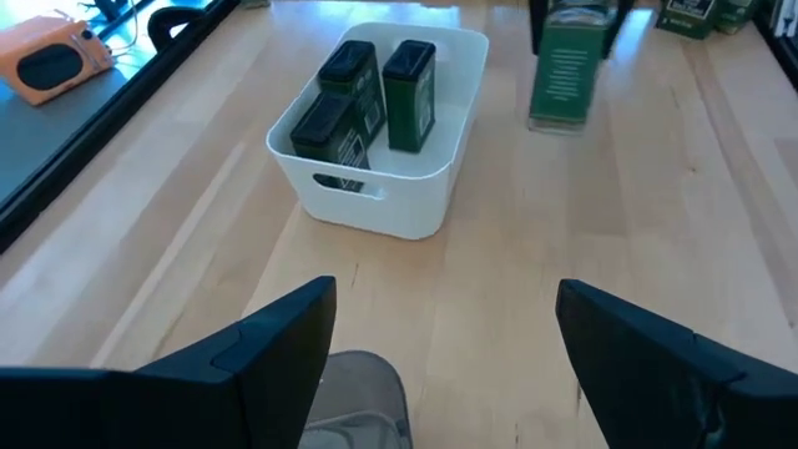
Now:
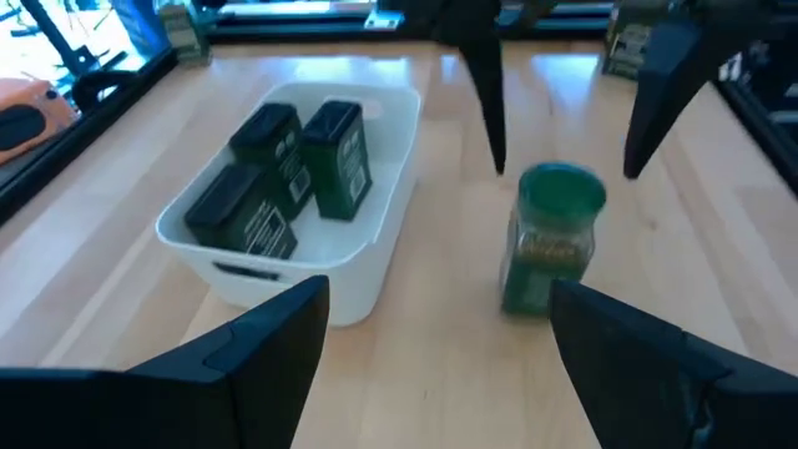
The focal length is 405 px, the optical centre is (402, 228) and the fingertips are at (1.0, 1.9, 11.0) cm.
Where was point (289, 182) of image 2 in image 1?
[365, 115]
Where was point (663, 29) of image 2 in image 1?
out of view
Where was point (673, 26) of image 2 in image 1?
out of view
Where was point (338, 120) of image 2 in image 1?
[417, 58]
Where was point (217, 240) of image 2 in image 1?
[318, 155]
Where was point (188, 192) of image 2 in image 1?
[290, 114]
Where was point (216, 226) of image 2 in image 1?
[320, 142]
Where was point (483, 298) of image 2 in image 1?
[538, 224]
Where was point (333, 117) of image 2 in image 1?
[412, 55]
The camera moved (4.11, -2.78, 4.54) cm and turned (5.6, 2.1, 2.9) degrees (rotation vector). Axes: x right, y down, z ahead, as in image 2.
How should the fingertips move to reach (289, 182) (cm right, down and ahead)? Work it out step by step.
In image 1: (365, 115)
Lens distortion: small
Without the rotation = (365, 115) rotated by (-5.6, -2.1, -2.9) degrees = (346, 159)
Disparity in x = 346 - 289 = 57 px
Pixels from centre = 346 - 402 = -56 px
Depth = (focal length · move right - pixels from centre · move ahead) / disparity = (405 · 4.11 - (-56) · 4.54) / 57 = (1664.55 - (-254.24)) / 57 = 1918.79 / 57 = 33.7 cm
Right of the camera = (x - centre x) · depth / focal length = (289 - 402) · 33.7 / 405 = -9.4 cm
Down from the camera = (y - centre y) · depth / focal length = (182 - 228) · 33.7 / 405 = -3.8 cm
From the fingertips = (right, down, depth) - fingertips = (-9.4, -3.8, 33.7) - (1.0, 1.9, 11.0) = (-10.4, -5.7, 22.7) cm
Would the fingertips close on that exact spot? no
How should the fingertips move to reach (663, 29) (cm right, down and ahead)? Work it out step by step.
In image 1: out of view, so can't triangulate
Estimated depth ≈ 18.6 cm
Right of the camera ≈ 12.2 cm
Down from the camera ≈ -9.3 cm
From the fingertips = (right, down, depth) - fingertips = (12.2, -9.3, 18.6) - (1.0, 1.9, 11.0) = (11.2, -11.2, 7.6) cm
Would the fingertips close on that exact spot? no
